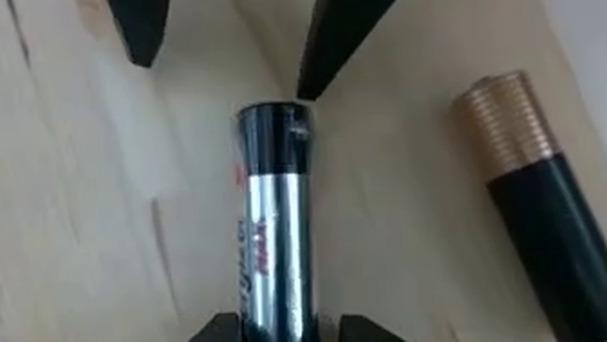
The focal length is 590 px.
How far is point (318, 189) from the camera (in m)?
0.113
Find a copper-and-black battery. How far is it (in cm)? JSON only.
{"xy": [541, 201], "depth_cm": 10.0}
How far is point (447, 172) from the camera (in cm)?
11.1
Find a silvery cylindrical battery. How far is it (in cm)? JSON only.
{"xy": [279, 317], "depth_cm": 10.2}
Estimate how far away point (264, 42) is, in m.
0.117
